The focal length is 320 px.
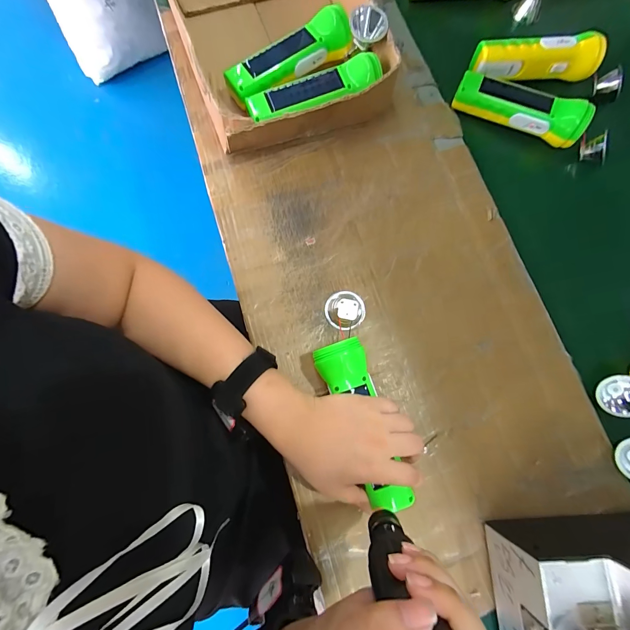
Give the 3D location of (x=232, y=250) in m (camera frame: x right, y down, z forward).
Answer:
(-0.096, -0.074, 0.370)

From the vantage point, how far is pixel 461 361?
0.36 metres

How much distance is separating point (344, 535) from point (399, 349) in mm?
195

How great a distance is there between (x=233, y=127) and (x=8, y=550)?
36.2 cm

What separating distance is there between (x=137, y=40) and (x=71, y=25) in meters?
0.20

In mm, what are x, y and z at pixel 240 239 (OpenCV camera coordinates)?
(-87, -88, 375)

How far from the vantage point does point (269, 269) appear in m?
0.37

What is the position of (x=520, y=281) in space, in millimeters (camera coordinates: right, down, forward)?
(246, -40, 385)

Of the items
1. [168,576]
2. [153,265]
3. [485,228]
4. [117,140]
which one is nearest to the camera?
[168,576]

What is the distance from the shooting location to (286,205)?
39.3 cm

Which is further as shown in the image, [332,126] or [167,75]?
[167,75]

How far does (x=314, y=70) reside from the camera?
405 millimetres

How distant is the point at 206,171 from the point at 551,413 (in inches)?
19.07

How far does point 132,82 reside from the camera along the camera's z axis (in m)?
1.24

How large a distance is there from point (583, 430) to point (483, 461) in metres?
0.12

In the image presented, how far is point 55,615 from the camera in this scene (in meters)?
0.13

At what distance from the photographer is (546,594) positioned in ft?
0.80

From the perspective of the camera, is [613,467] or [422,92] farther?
[422,92]

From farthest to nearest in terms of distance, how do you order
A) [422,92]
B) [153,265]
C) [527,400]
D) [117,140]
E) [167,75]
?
[117,140]
[167,75]
[422,92]
[527,400]
[153,265]

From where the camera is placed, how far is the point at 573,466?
340 mm

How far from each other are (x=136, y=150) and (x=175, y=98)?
33.2cm

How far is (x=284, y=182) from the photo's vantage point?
0.41 m

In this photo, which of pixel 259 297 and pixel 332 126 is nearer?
pixel 259 297
